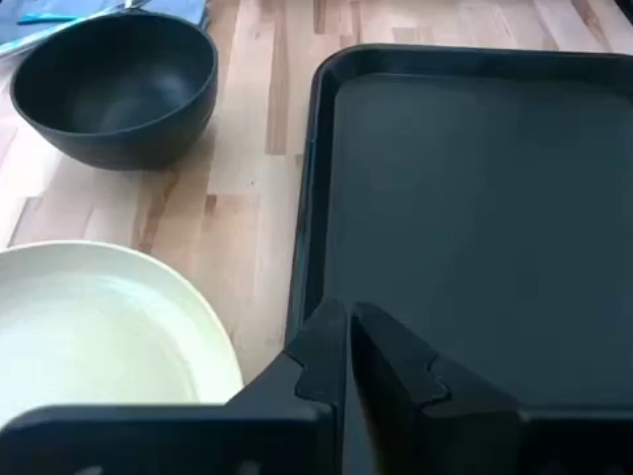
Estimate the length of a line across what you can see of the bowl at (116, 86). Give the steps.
Physical size ~ 14.4 cm
Edge pixels: (11, 91), (214, 91)
Size in pixels = 214 - 11 = 203 px
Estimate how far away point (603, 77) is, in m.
0.427
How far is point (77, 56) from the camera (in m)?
0.367
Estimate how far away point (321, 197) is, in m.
0.343
